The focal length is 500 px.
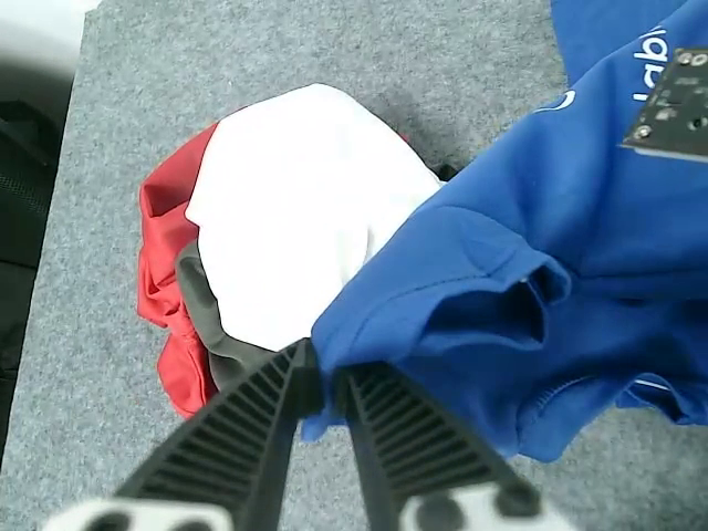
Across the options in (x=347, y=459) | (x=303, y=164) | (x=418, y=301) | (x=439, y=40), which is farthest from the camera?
(x=439, y=40)

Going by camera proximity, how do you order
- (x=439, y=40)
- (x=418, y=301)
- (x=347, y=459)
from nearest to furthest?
1. (x=418, y=301)
2. (x=347, y=459)
3. (x=439, y=40)

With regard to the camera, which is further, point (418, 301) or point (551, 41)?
point (551, 41)

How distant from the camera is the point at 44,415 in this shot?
42.1 centimetres

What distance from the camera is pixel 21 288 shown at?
0.73m

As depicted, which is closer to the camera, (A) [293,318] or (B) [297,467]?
(A) [293,318]

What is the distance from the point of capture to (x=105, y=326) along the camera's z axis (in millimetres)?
420

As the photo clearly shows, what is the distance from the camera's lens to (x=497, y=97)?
34.5cm

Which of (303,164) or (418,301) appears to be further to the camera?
(303,164)

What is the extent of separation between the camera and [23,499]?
0.41m

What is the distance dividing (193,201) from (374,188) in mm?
94

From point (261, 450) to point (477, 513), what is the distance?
0.130 feet

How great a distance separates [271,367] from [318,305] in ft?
0.50

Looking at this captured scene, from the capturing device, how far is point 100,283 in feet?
1.43

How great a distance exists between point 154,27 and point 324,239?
14.40 inches

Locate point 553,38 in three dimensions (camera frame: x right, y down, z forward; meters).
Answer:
(0.137, -0.156, 0.341)

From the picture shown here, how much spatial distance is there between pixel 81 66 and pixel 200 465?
0.56 m

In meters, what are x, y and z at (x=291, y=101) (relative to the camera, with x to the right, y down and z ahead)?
(-0.033, -0.090, 0.273)

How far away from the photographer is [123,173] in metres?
0.46

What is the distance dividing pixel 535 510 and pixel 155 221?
28.4 cm

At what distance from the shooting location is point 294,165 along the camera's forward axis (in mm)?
264

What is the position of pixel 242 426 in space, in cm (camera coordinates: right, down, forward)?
(-2.1, 3.1, 9.6)

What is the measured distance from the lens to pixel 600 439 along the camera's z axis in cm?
27.5
